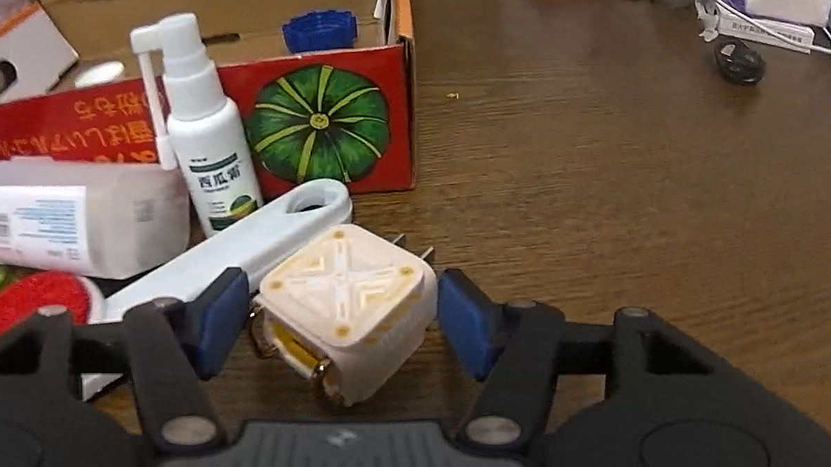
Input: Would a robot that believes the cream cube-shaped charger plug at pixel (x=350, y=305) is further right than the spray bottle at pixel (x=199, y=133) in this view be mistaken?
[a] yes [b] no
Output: b
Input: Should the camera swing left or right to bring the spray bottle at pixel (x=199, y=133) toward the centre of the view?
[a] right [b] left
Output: b
